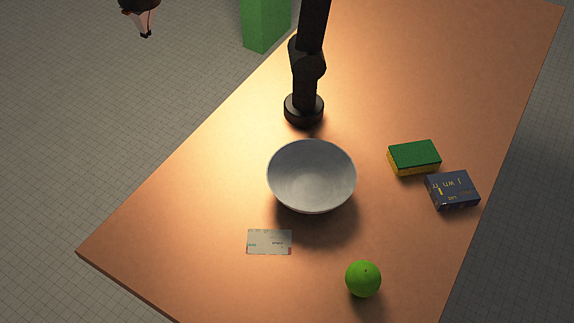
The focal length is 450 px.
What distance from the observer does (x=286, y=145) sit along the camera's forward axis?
3.069 feet

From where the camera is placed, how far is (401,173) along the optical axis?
949 millimetres

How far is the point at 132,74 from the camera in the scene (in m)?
2.35

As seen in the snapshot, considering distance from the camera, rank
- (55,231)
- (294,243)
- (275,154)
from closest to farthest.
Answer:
(294,243), (275,154), (55,231)

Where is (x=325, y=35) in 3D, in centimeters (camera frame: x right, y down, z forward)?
(10.9, -35.2, 125.6)

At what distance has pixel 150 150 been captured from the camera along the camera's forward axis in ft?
6.69

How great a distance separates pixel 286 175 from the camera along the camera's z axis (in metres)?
0.94

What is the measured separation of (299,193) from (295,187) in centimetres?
1.8

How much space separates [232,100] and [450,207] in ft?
1.83

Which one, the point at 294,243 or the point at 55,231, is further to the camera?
the point at 55,231

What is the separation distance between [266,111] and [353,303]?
49.6cm

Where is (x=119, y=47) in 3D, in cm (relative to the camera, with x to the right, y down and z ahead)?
(-93.1, -63.5, 249.2)

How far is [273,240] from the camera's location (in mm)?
861

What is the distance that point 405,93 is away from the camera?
43.86 inches

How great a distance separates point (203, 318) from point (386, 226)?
0.39 meters

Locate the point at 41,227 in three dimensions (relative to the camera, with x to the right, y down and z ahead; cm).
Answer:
(-98.1, 26.5, 179.0)

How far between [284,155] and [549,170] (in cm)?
157.1

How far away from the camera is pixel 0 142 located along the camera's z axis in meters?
2.06

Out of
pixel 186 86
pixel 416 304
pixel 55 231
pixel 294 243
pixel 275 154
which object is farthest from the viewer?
pixel 186 86

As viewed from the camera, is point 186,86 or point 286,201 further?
point 186,86

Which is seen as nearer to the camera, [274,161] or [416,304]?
[416,304]

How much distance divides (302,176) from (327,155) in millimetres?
68

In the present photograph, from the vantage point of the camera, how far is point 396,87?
3.701 feet
